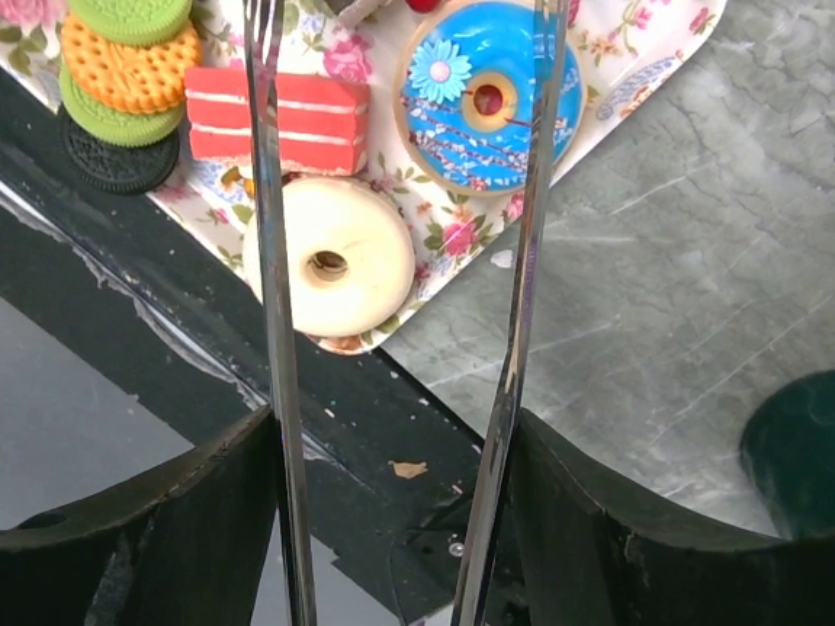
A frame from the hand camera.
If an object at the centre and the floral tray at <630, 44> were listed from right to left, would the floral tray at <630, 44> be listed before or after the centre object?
before
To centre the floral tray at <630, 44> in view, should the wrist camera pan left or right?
right
